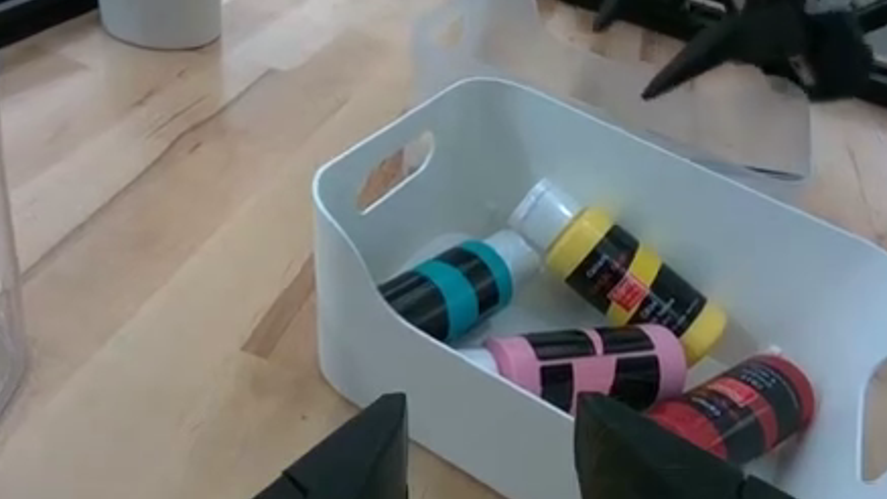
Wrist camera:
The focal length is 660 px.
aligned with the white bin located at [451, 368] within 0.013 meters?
no
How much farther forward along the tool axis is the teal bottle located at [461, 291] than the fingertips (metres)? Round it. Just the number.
0.14
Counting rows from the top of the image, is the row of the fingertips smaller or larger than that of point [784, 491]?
smaller
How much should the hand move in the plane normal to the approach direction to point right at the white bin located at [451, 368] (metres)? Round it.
0.01 left and 0.03 down
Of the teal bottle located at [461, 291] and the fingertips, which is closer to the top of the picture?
the teal bottle located at [461, 291]
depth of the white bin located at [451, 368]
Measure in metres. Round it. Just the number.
0.20
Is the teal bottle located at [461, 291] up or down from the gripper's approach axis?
down
